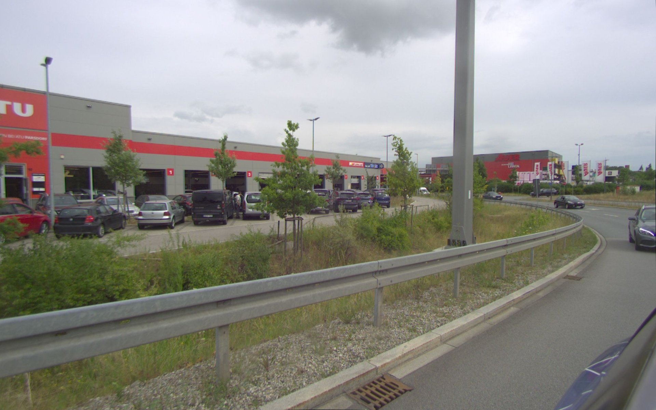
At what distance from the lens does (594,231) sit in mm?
17450

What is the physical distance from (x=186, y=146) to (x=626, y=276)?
3683 cm

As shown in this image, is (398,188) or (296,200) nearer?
(296,200)

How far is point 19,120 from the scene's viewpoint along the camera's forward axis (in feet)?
83.8

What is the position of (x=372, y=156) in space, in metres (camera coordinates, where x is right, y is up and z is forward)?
(9.18, 7.95, 63.62)

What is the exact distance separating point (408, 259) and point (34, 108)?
29.7m

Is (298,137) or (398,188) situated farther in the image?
(398,188)

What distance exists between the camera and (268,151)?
147 feet

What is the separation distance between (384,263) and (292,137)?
7427 mm

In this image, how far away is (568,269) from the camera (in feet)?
24.1

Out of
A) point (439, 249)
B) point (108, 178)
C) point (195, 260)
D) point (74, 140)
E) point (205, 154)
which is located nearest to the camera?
point (439, 249)

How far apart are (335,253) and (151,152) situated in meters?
26.2

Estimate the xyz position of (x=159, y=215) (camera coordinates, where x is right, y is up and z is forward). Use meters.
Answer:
(-8.34, -0.72, 17.22)

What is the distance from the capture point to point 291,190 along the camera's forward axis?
14.1m

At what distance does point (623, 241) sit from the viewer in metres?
13.2

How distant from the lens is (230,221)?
21.0 metres

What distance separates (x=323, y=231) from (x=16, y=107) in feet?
84.7

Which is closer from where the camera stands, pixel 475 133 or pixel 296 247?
pixel 475 133

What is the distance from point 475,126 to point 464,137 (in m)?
0.67

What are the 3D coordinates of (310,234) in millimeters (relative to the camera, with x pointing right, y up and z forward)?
(-623, -1535, 16147)

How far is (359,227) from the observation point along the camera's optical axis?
18.3m

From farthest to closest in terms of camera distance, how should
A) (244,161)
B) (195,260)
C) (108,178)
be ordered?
(244,161), (108,178), (195,260)

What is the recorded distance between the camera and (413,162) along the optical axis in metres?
23.0
